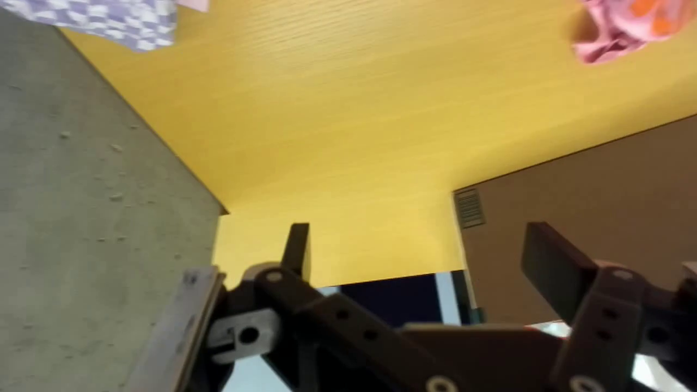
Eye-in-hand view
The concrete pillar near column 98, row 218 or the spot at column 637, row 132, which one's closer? concrete pillar near column 98, row 218
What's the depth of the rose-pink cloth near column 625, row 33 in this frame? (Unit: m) 0.438
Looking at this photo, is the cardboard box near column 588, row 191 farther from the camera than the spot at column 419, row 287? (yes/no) no
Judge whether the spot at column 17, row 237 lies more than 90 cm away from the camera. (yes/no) no
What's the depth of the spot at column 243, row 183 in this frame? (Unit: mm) 710
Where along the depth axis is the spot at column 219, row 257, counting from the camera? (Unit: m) 0.950
